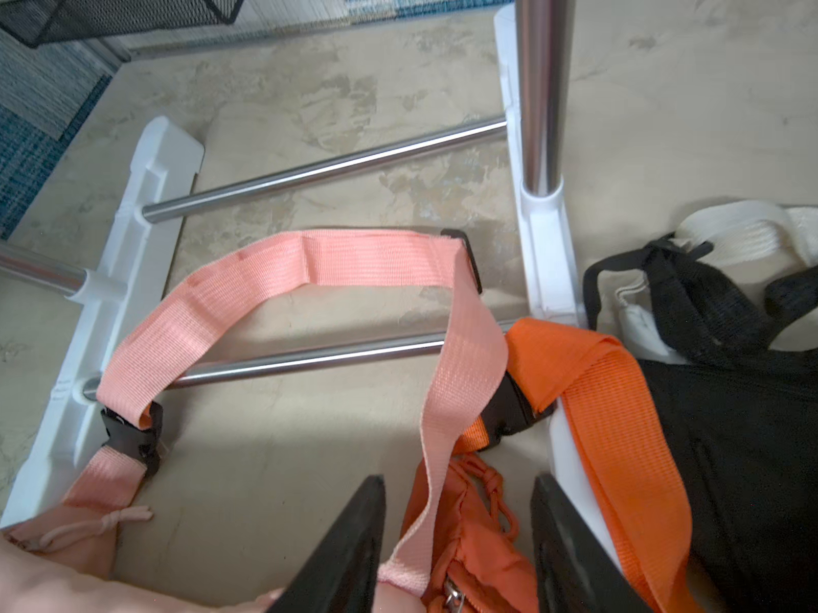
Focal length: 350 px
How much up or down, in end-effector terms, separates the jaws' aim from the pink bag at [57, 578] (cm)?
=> 7.8 cm down.
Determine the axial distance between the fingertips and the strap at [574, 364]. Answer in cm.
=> Approximately 7.6 cm.
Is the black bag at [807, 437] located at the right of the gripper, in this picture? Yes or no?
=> Yes.
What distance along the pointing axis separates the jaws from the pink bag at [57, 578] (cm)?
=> Approximately 2.0 cm.
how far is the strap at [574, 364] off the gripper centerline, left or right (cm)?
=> 5.6 cm to the right.
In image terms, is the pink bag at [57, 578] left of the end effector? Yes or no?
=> Yes.
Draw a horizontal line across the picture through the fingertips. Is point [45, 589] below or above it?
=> Below.
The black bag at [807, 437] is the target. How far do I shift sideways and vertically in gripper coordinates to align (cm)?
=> 16.1 cm to the right, 3.6 cm down.
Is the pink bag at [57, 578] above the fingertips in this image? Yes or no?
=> No.
